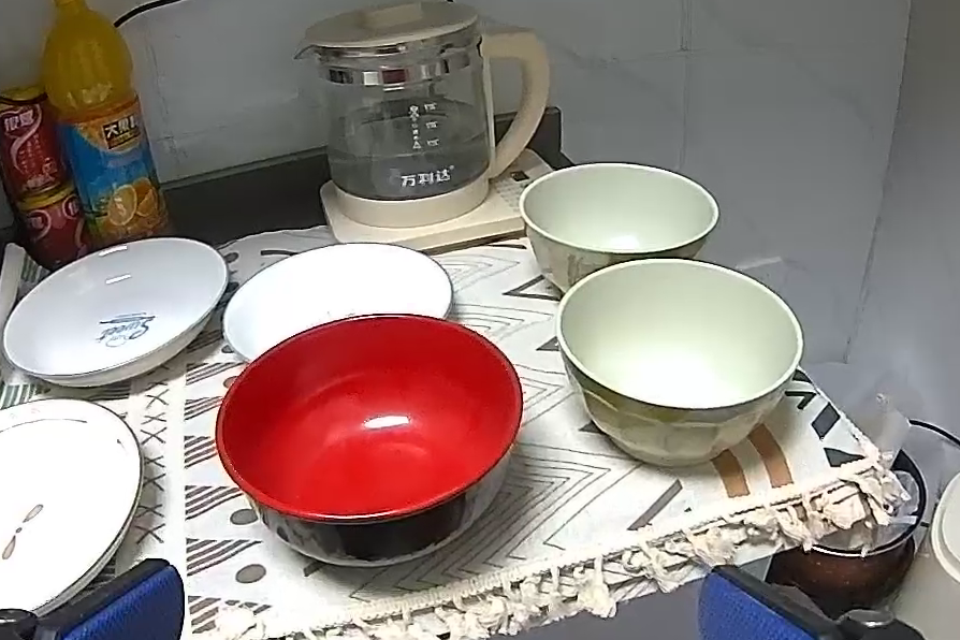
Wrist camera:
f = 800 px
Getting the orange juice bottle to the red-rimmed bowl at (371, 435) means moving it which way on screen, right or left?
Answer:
Right
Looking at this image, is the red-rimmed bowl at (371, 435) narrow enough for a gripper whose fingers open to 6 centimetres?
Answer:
No
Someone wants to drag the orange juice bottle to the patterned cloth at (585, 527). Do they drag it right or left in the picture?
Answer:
Right
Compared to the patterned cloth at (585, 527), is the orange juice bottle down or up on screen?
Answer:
Up
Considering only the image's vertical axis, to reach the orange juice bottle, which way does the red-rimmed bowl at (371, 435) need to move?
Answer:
Up
